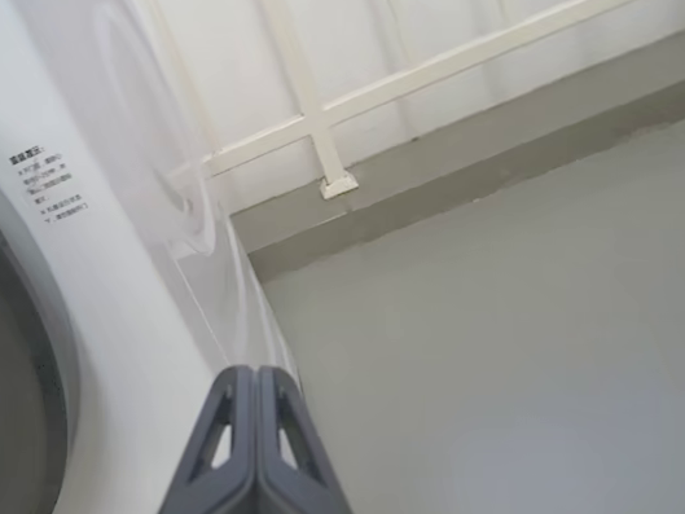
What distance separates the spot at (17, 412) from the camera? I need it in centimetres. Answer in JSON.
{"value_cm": 35.9}
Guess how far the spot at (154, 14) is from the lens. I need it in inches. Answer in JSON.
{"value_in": 40.8}
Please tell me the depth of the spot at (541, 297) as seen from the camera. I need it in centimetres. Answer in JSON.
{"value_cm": 87.0}
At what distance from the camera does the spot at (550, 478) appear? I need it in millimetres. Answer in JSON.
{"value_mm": 628}
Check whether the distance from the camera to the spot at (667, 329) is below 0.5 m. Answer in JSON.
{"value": false}
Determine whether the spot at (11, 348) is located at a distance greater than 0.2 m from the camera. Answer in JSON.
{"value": true}
